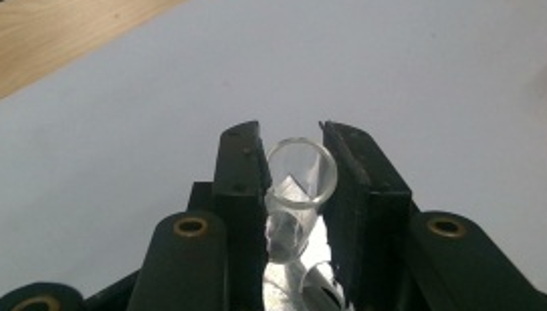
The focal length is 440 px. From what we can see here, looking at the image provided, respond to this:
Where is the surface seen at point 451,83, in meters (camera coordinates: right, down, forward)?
(0.105, -0.043, 0.267)

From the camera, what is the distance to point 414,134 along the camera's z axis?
0.813 feet

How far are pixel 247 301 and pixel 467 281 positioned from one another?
3.9 cm

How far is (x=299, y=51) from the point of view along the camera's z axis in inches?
10.70

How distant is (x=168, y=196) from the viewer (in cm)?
22.0

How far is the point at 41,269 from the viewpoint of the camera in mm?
198

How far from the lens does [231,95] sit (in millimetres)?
252

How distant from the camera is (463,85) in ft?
0.874

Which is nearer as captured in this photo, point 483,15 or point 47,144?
point 47,144

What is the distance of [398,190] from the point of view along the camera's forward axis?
0.080 meters

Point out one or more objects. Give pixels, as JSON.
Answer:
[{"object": "clear test tube", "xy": [299, 176]}]

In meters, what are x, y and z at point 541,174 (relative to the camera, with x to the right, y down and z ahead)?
(0.142, 0.010, 0.241)

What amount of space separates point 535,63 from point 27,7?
1.130 feet

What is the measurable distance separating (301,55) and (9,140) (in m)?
0.174

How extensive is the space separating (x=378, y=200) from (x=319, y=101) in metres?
0.179

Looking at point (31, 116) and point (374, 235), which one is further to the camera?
point (31, 116)

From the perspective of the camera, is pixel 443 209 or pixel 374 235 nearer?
pixel 374 235

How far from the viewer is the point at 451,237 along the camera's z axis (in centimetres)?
7.3
